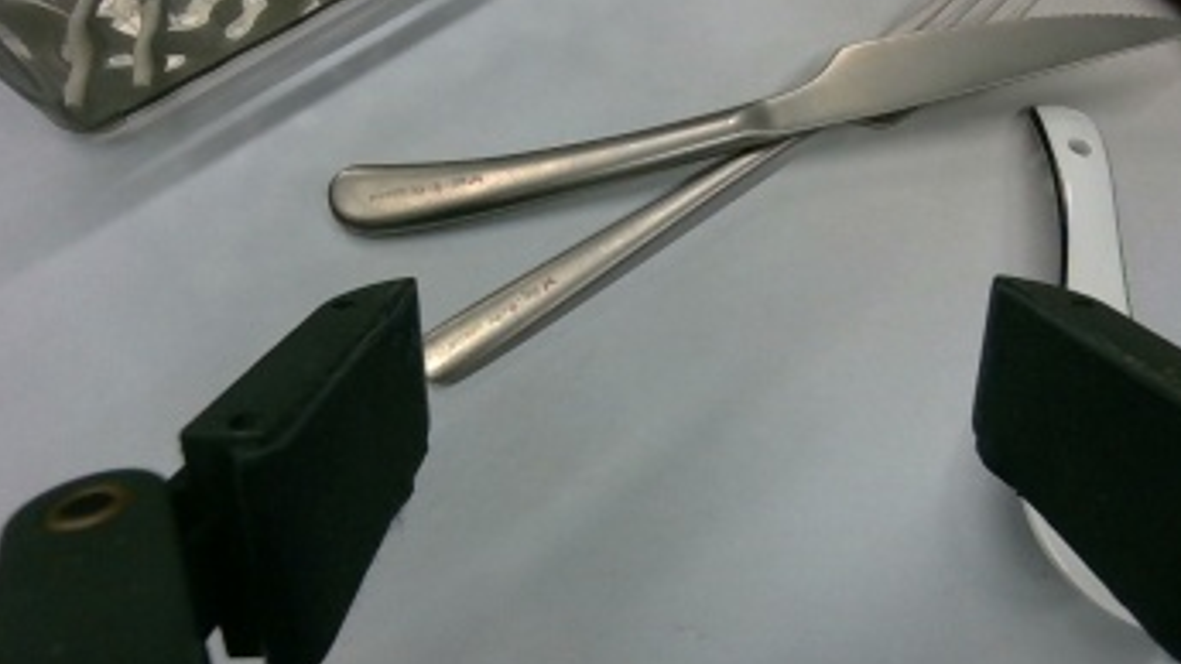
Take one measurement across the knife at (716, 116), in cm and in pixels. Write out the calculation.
Physical size: about 21.5 cm
Endpoints: (332, 210), (1127, 17)
Size in pixels = sqrt((1127 - 332)^2 + (210 - 17)^2) = 818 px
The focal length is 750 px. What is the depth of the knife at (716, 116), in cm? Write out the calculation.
Depth = focal length * physical size / size in pixels = 750 * 21.5 / 818 = 19.7 cm
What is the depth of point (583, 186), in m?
0.195
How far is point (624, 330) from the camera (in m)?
0.183
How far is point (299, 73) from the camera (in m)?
0.206
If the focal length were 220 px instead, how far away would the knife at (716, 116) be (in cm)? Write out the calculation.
Depth = focal length * physical size / size in pixels = 220 * 21.5 / 818 = 5.8 cm
